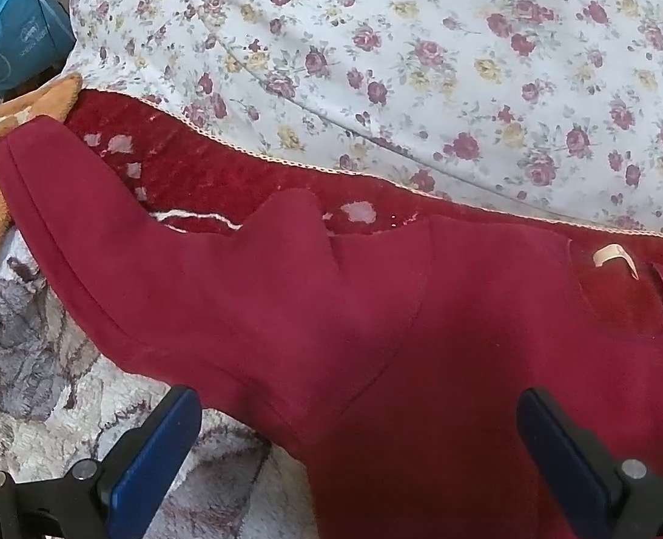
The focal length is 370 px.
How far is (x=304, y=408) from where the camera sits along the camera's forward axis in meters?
0.145

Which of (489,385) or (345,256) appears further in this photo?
(345,256)

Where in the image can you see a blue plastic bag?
[19, 35]

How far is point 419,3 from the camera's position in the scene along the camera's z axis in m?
0.294

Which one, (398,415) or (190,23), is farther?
(190,23)

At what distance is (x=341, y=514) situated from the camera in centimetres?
11.8

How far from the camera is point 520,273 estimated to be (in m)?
0.221

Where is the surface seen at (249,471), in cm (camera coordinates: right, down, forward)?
(-3.8, 8.9, 14.5)

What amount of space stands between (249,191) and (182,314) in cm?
16.8

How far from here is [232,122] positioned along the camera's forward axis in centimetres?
37.1

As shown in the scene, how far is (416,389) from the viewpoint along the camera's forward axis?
0.502 ft

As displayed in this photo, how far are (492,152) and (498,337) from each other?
19.5 cm

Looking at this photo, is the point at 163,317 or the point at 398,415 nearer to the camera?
the point at 398,415

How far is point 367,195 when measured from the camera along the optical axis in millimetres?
319

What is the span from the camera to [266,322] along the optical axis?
0.175 m

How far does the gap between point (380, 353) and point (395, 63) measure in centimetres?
27.4

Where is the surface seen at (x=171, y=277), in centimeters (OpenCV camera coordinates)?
(-10.8, 0.5, 23.6)
